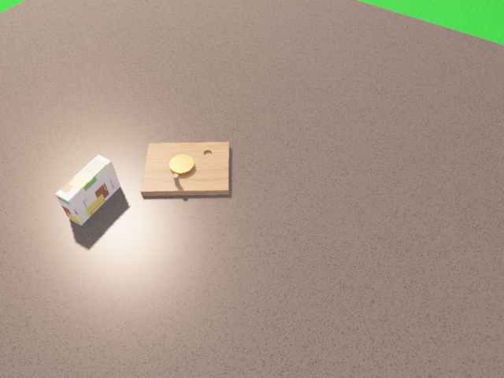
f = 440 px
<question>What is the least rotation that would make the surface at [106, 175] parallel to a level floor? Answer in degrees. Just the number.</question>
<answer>90</answer>
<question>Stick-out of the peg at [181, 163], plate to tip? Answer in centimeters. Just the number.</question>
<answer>0.6</answer>
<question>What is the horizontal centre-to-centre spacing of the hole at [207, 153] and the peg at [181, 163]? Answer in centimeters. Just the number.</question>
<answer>3.7</answer>
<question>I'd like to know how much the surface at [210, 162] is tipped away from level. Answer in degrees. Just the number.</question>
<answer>0</answer>
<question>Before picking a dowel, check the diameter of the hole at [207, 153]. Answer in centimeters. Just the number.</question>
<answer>1.0</answer>
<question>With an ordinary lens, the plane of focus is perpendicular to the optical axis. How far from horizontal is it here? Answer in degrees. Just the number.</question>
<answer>39</answer>
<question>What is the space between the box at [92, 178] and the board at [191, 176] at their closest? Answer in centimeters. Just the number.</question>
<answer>2.6</answer>
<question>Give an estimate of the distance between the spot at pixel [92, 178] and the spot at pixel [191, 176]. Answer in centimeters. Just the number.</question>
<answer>11.1</answer>
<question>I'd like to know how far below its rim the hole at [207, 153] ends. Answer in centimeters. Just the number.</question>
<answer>0.3</answer>
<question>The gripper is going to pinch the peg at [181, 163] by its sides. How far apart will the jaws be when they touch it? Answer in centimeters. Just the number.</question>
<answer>2.9</answer>
